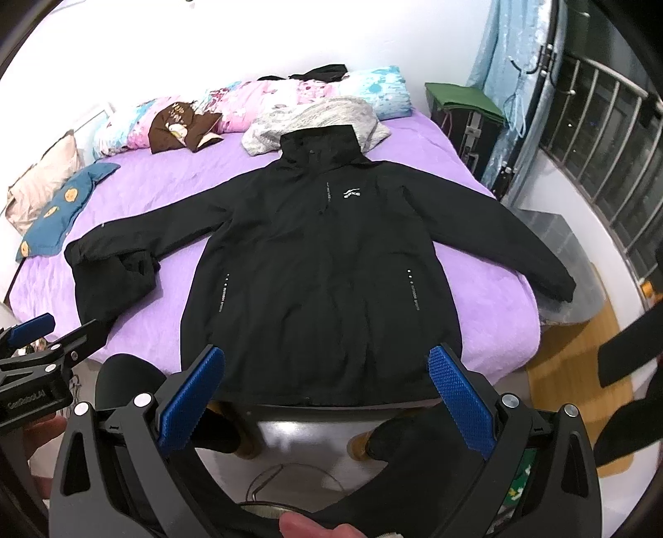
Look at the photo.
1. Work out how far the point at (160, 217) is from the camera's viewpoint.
Approximately 67.6 centimeters
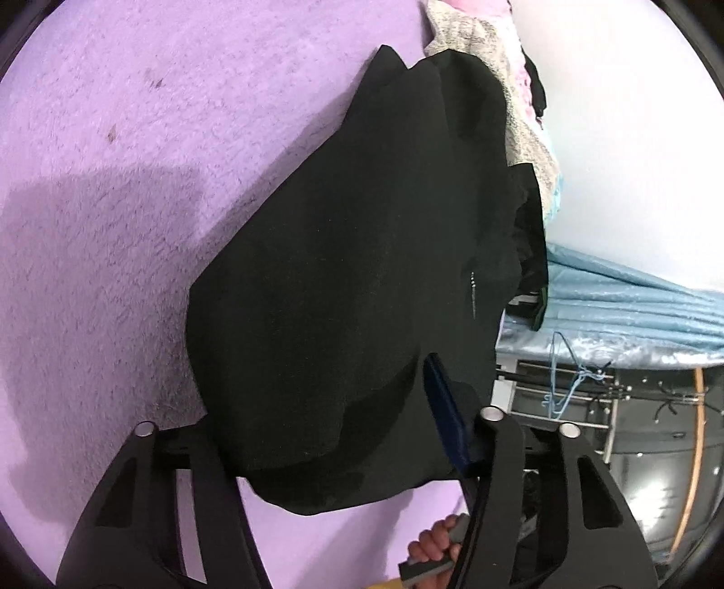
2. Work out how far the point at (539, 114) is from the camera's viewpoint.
Approximately 60.0 centimeters
